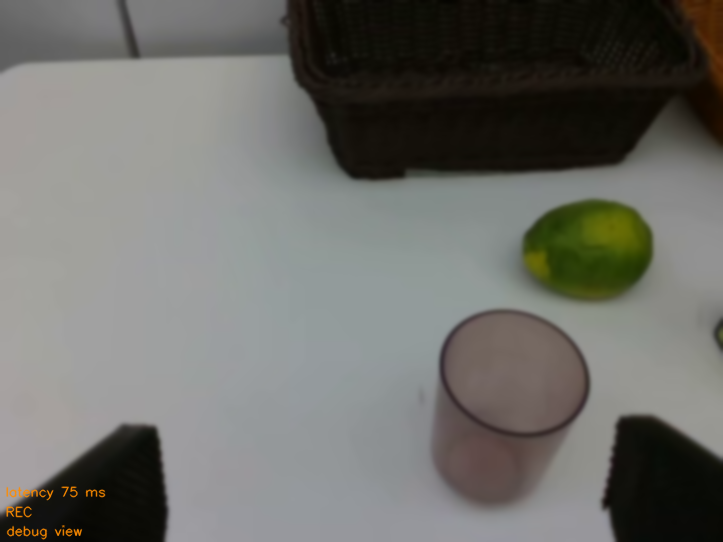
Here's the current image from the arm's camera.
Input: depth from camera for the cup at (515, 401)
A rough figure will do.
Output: 13 inches.
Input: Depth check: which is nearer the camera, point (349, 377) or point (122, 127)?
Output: Point (349, 377).
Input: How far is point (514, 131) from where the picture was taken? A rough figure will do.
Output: 19 inches.
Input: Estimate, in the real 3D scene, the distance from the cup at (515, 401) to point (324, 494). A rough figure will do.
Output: 5 inches.
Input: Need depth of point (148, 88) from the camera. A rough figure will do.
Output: 24 inches.
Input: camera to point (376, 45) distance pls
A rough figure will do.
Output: 24 inches.
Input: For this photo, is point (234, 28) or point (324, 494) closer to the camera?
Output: Point (324, 494).
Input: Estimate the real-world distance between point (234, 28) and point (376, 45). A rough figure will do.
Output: 7 inches.
